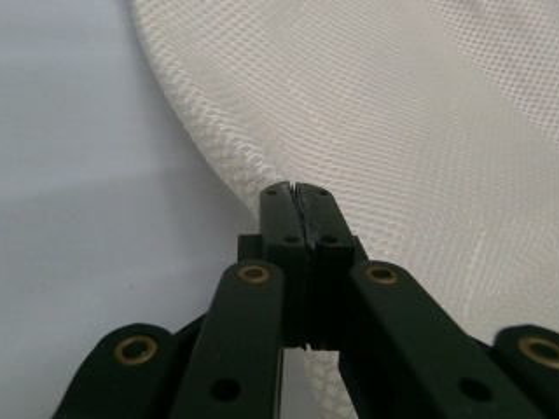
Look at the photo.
<question>In terms of distance from the camera, does the spot at pixel (56,281) exceed the spot at pixel (137,112)?</question>
<answer>no</answer>
<question>Compute the norm of the vector from the spot at pixel (56,281) to the spot at pixel (137,112).</question>
<answer>~7.1 cm</answer>
<question>What depth would a depth sensor at the camera report for the spot at pixel (114,20)?</question>
<answer>~16.0 cm</answer>
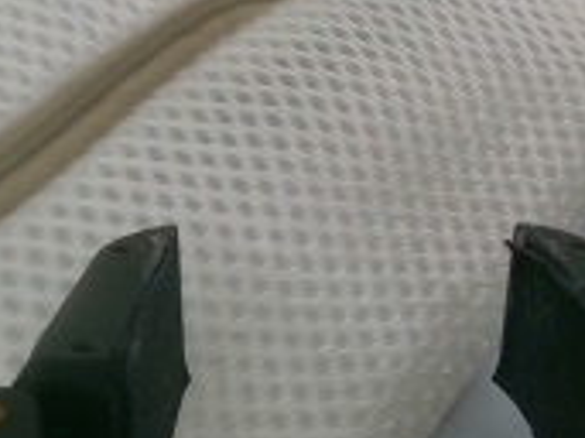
<question>In terms of distance from the camera, does the spot at pixel (66,63) exceed the spot at pixel (32,299)?</question>
<answer>yes</answer>
<question>Compute the norm of the vector from the spot at pixel (330,275) to the spot at pixel (159,18).</question>
<answer>~7.7 cm</answer>
<question>What depth would a depth sensor at the camera report for the spot at pixel (330,275)?</question>
<answer>~12.6 cm</answer>
